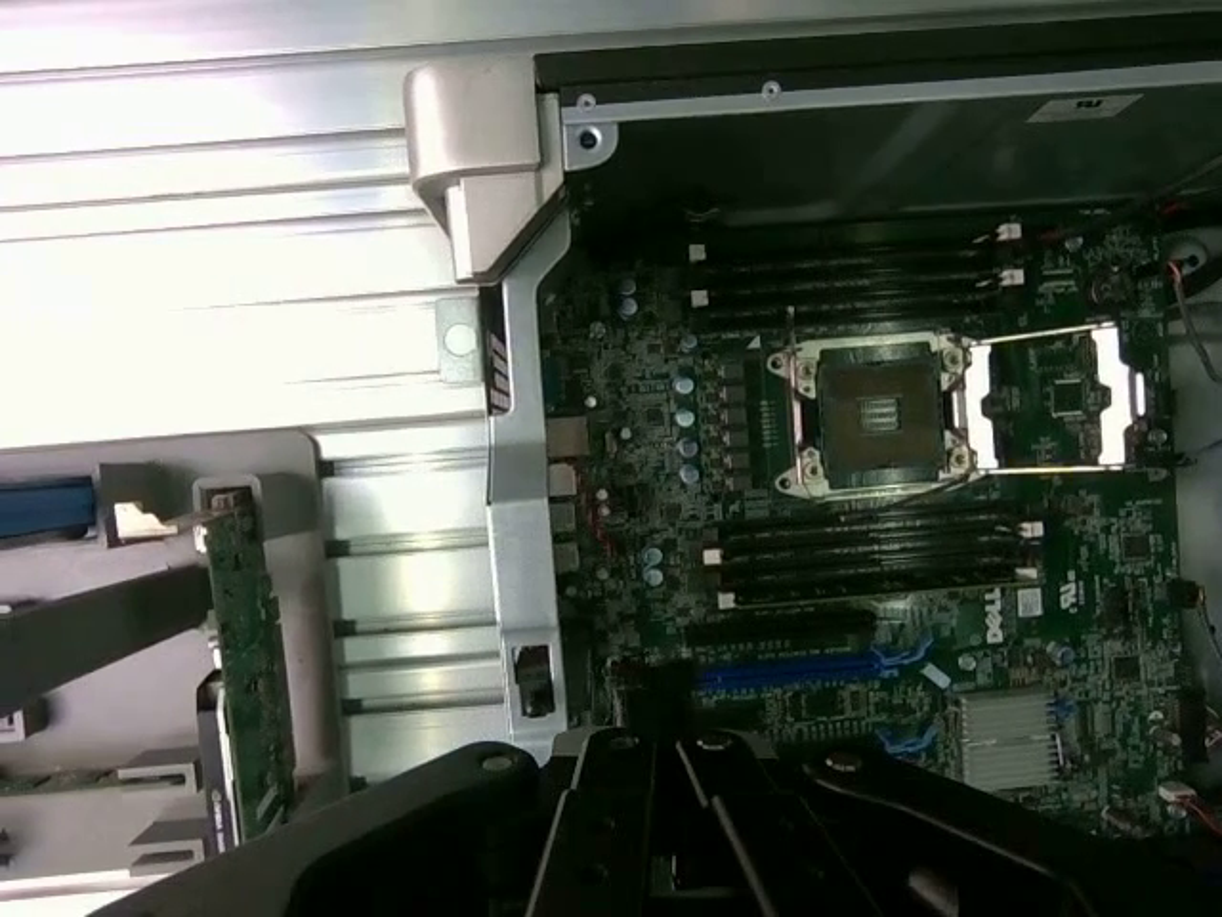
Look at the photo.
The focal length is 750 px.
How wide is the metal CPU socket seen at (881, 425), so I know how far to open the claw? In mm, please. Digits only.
58
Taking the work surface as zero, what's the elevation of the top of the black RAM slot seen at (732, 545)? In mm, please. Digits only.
19
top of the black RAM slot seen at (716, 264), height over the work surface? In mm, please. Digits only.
17
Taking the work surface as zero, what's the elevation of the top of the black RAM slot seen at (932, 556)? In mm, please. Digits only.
18
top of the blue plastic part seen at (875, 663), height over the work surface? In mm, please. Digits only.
16
